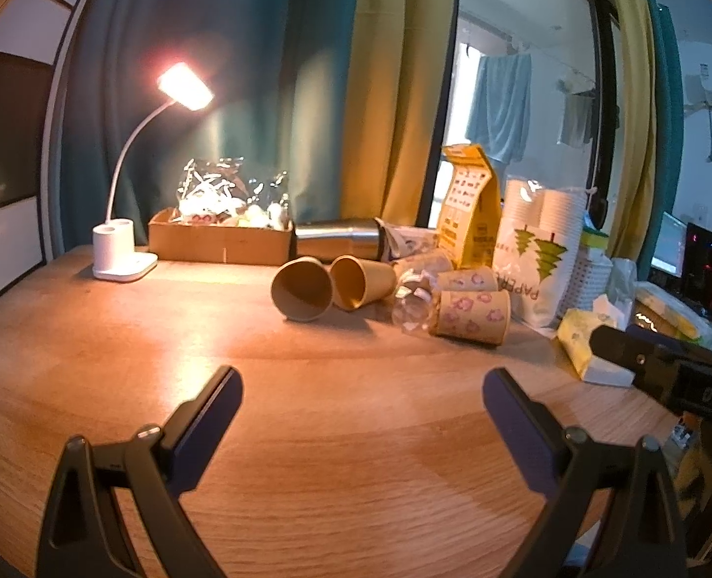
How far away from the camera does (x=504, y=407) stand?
0.297 feet

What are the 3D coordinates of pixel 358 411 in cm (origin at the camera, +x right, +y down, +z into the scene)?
(0.2, 10.0, 23.2)

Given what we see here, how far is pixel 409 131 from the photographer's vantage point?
0.588m

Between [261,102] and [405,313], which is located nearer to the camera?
[405,313]

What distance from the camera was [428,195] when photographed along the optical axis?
69.7cm

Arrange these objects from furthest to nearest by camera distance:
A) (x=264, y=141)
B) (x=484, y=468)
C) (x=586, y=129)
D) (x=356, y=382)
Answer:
(x=586, y=129) → (x=264, y=141) → (x=356, y=382) → (x=484, y=468)

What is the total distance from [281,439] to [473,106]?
219.1 cm

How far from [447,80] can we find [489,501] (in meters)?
0.832

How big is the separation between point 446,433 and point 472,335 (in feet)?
0.502

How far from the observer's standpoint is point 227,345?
289 mm

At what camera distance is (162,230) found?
17.67 inches

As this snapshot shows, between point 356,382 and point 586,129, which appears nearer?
point 356,382

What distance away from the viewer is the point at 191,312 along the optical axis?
1.104 feet

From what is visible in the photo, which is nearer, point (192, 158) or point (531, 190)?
point (531, 190)

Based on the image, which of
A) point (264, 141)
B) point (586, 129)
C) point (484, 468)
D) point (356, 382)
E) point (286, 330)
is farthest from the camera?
point (586, 129)

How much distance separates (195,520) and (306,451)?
0.094 m

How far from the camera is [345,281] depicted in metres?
0.410

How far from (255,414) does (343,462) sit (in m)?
0.079

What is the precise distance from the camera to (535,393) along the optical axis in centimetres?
27.0

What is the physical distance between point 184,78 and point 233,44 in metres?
0.353

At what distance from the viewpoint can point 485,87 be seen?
1.632 meters

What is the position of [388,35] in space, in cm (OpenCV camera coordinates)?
(6.3, -51.6, 45.2)

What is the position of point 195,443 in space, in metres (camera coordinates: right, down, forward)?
(-0.047, 0.045, 0.071)
